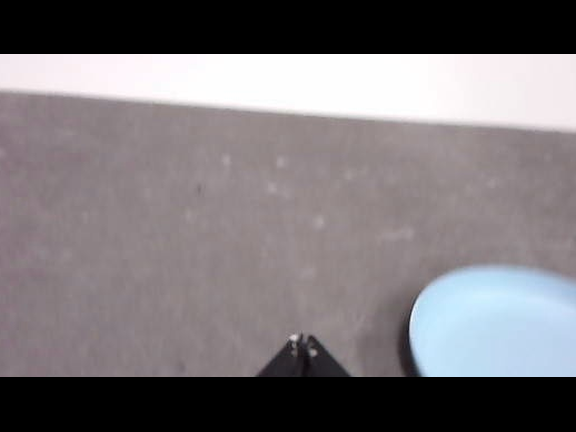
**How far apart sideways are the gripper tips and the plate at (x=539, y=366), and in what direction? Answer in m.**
0.160 m right

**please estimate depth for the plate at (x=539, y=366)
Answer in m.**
0.343 m

